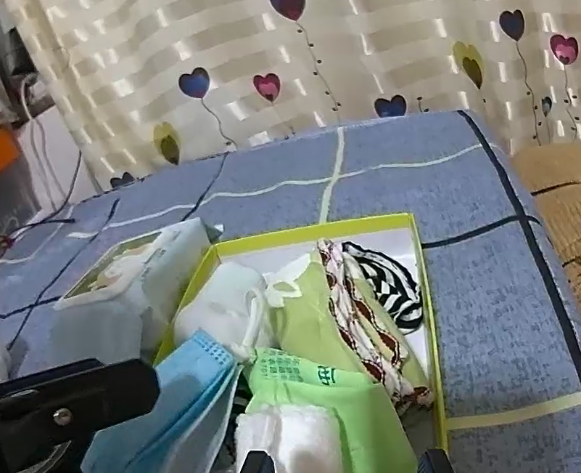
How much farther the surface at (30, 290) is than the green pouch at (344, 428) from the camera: 34.7 centimetres.
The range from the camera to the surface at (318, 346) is 19.9 centimetres.
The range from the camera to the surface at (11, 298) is 50.9 centimetres.
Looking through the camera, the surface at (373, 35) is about 59.6 centimetres away.
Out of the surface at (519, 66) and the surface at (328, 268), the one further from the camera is the surface at (519, 66).
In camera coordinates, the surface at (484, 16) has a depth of 53.2 centimetres.
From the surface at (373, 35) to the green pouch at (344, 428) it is 58.2 centimetres.
